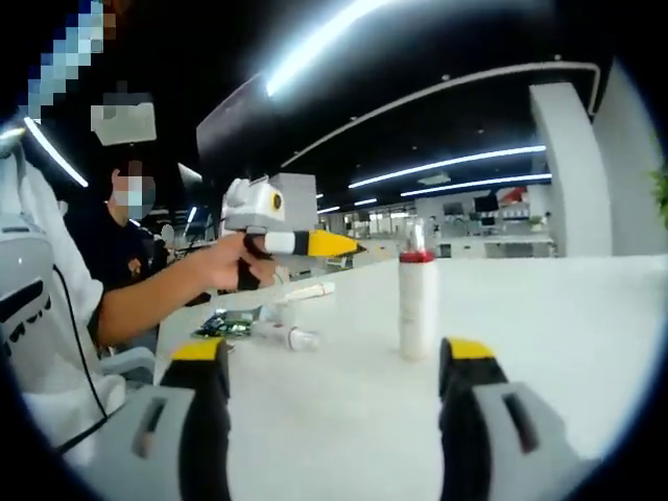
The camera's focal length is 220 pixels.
**Question:** What's the depth to the spot at 286,357? (Unit: millimeters)
**Answer:** The spot at 286,357 sits about 268 mm away.

**Question:** Between the spot at 292,110 and the green packet near 223,326, what's the distance? (Unit: millimeters)
**Answer:** It's about 3131 mm.

**Question:** How far away does the spot at 292,110 sit from the point where this was shot? (Unit: millimeters)
**Answer:** The camera is 2638 mm from the spot at 292,110.

**Question:** How much extra depth does the spot at 366,118 have over the green packet near 223,326? (Unit: millimeters)
**Answer:** Estimated 2515 mm.

